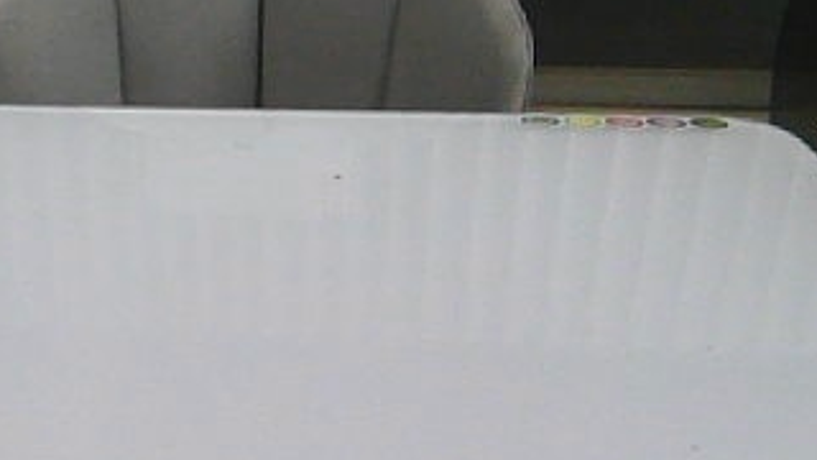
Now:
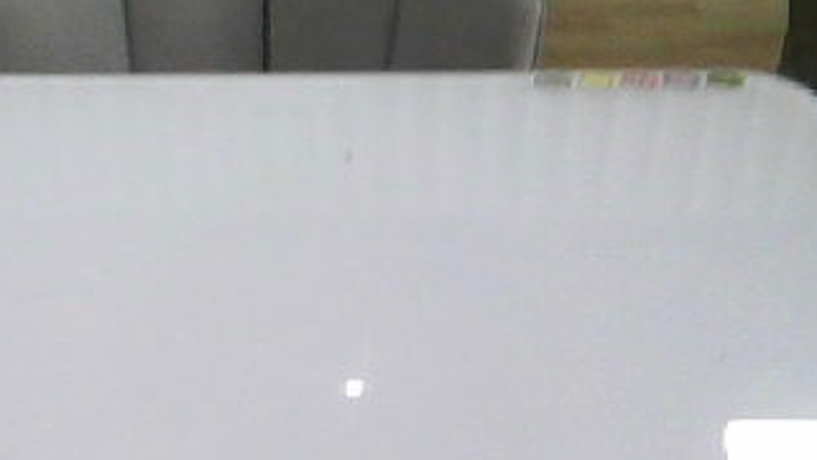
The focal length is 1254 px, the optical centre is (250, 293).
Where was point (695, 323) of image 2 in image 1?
[681, 318]
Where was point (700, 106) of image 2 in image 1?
[685, 141]
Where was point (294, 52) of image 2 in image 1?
[286, 102]
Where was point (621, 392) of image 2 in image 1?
[607, 374]
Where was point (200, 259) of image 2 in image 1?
[186, 254]
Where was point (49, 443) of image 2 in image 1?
[26, 404]
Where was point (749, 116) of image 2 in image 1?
[733, 151]
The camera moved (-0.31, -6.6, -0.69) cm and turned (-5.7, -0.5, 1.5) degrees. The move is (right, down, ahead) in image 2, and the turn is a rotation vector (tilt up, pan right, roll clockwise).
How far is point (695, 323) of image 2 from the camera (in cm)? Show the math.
Same point in image 1: (681, 318)
Lens distortion: small
With the camera's turn undone = (681, 318) rotated by (5.7, 0.5, -1.5) degrees = (694, 181)
Shift in y = 181 − 323 = -142 px
Pixels from centre = 181 − 293 = -112 px
Depth = (focal length × move down − pixels from centre × move ahead) / shift = (1254 × (-6.6) − (-112) × (-0.69)) / (-142) = (-8276.4 − 77.28) / (-142) = -8353.68 / (-142) = 58.8 cm
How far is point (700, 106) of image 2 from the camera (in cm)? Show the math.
Same point in image 1: (685, 141)
Lens distortion: small
With the camera's turn undone = (685, 141) rotated by (5.7, 0.5, -1.5) degrees = (699, 0)
Shift in y = 0 − 106 = -106 px
Pixels from centre = 0 − 293 = -293 px
Depth = (focal length × move down − pixels from centre × move ahead) / shift = (1254 × (-6.6) − (-293) × (-0.69)) / (-106) = (-8276.4 − 202.17) / (-106) = -8478.57 / (-106) = 80.0 cm
